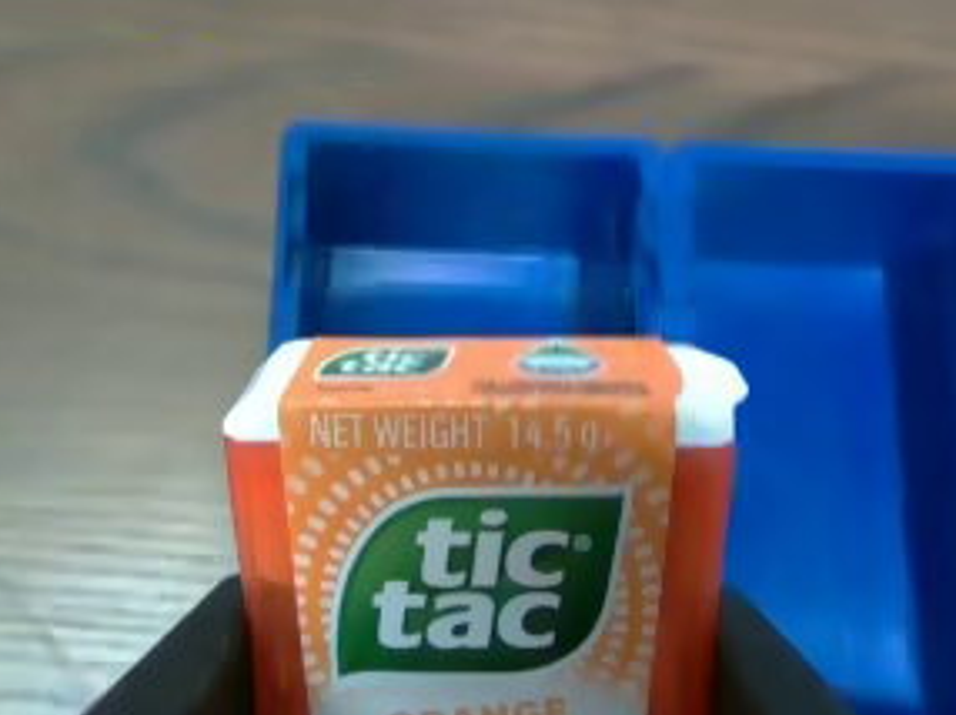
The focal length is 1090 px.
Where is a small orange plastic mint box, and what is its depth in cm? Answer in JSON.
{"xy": [476, 479], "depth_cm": 7.6}
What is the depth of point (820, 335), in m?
0.351
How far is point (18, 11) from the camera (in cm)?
36.8
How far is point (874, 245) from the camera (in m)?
0.335
